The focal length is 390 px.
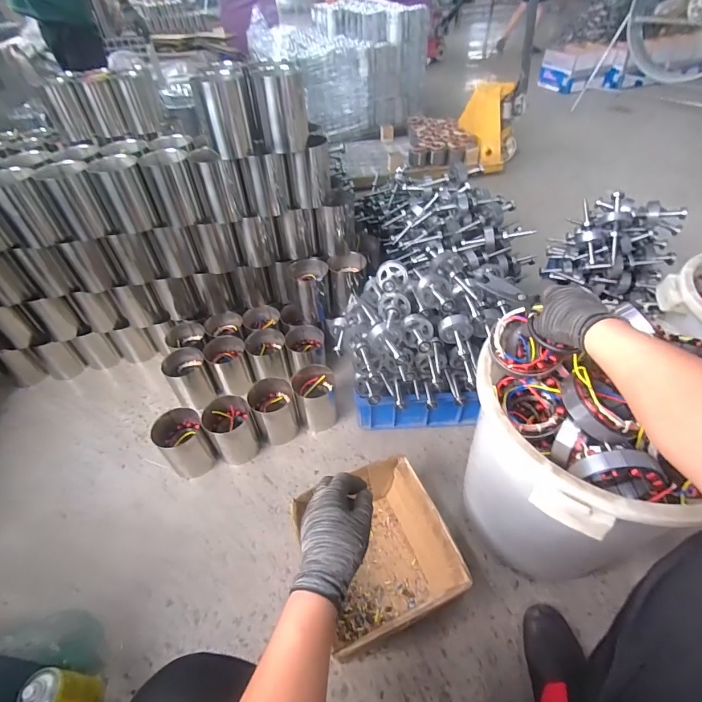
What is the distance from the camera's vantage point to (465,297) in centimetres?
90.4

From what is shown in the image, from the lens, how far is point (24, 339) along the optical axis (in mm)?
1164

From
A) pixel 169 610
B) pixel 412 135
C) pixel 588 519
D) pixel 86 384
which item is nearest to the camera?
pixel 588 519

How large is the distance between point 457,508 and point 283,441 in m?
0.49

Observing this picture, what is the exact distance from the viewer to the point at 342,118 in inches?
100.03

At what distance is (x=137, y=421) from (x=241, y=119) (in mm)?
885

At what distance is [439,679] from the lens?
2.399ft

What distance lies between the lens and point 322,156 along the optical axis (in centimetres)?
102.6

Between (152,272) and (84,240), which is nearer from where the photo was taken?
(84,240)

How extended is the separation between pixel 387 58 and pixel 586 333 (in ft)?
8.44

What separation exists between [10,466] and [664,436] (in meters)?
1.43

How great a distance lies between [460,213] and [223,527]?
1.08 metres

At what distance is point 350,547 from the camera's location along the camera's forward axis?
1.467ft

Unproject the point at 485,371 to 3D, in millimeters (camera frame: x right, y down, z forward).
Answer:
(226, 34, 646)

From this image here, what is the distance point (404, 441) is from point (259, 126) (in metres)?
0.90

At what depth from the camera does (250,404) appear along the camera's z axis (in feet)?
3.35

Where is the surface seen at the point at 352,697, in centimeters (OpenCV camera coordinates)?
(0.4, 64.0, 71.3)

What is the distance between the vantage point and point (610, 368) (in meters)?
0.45

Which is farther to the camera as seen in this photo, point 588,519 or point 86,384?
point 86,384

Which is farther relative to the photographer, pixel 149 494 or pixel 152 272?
pixel 152 272

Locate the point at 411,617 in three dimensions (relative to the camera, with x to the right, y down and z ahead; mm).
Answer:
(110, 483, 697)

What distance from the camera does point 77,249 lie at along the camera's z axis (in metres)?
1.03

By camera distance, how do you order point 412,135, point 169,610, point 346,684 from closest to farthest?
1. point 346,684
2. point 169,610
3. point 412,135
